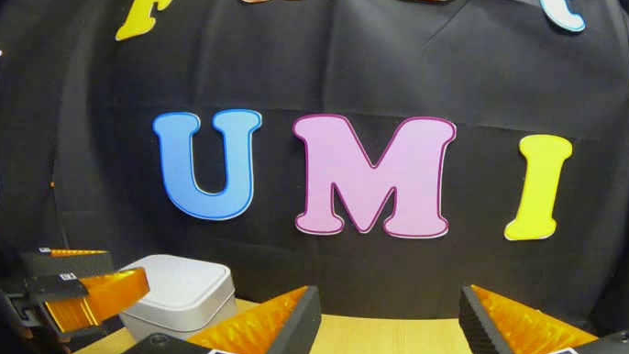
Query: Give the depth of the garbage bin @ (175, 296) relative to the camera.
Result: Its depth is about 37.5 centimetres.
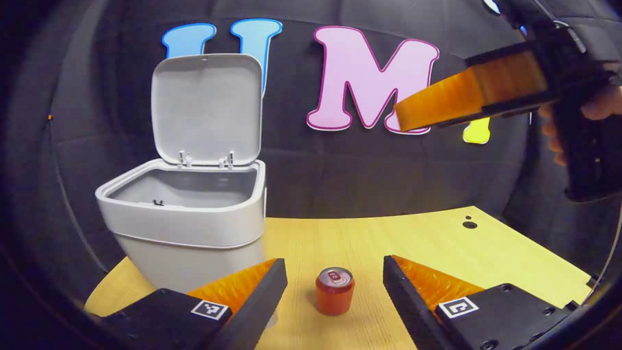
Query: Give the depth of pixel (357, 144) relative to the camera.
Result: Its depth is about 57.8 centimetres.
